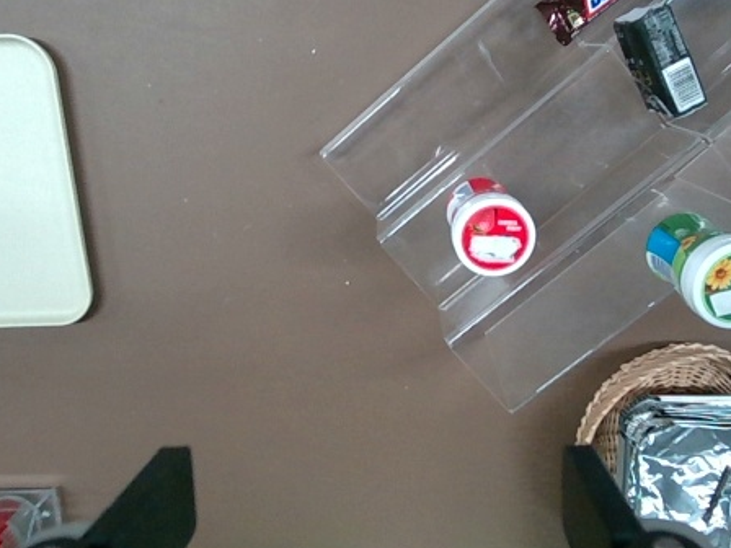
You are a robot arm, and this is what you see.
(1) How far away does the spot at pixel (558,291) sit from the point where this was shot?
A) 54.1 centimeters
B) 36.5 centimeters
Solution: A)
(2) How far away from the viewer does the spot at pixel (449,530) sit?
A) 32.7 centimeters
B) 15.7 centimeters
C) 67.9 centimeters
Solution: C)
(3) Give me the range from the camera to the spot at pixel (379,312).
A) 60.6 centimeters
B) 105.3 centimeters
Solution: A)
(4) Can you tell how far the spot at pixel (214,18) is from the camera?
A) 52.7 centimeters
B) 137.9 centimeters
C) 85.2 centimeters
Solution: A)
